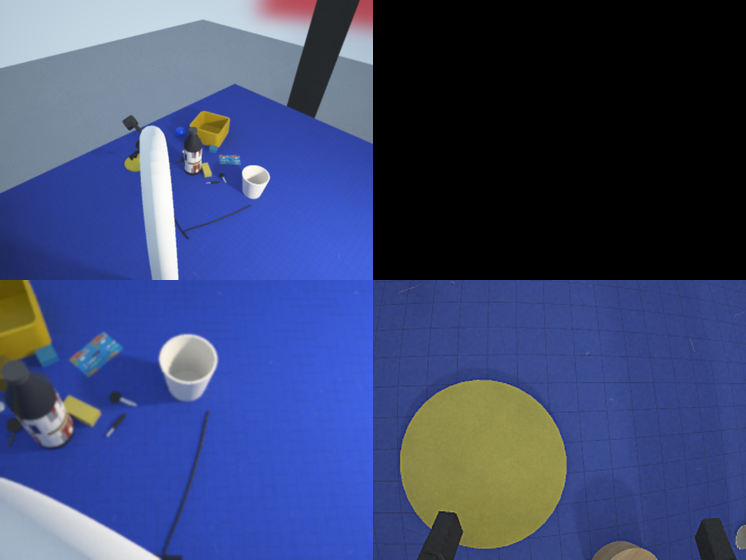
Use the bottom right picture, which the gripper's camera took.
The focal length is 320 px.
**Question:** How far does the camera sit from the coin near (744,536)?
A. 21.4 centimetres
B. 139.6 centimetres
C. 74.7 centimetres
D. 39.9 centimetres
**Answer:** A.

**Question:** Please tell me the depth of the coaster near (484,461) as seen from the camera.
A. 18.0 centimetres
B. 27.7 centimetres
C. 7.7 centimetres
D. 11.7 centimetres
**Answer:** A.

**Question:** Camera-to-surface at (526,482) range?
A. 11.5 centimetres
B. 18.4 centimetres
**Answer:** B.

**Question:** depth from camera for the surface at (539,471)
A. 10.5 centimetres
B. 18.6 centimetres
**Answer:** B.

